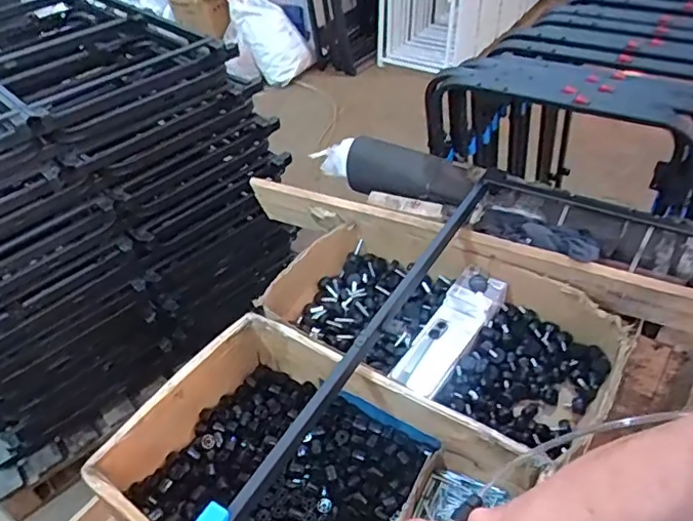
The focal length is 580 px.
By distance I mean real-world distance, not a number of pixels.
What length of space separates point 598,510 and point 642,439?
0.240ft

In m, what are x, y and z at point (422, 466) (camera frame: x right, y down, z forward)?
(0.112, 0.302, 0.848)

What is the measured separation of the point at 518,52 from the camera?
1.151 meters

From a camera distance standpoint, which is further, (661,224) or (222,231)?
(222,231)

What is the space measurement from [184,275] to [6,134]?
2.032 feet

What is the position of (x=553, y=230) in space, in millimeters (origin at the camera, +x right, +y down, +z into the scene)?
(367, -54, 1026)

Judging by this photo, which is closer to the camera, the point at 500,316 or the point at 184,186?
the point at 500,316

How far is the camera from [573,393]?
96.2 cm

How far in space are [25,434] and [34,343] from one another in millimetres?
302

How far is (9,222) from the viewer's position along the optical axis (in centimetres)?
129.8

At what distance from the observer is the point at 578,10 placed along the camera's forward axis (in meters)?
1.244

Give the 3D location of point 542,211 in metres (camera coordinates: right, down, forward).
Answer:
(0.363, -0.090, 1.067)

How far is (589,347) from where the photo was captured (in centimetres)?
99.2

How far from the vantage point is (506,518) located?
0.549 m

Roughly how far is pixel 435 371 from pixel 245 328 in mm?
325

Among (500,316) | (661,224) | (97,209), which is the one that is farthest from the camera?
(97,209)

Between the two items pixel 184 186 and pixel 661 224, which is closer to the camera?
pixel 661 224

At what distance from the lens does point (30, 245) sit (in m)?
1.349

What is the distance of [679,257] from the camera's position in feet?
3.137

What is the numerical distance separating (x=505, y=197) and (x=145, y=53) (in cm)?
135.9

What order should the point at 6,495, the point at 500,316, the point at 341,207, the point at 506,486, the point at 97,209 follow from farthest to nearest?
1. the point at 6,495
2. the point at 97,209
3. the point at 341,207
4. the point at 500,316
5. the point at 506,486

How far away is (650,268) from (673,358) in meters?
0.208

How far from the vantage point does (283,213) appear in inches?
52.28
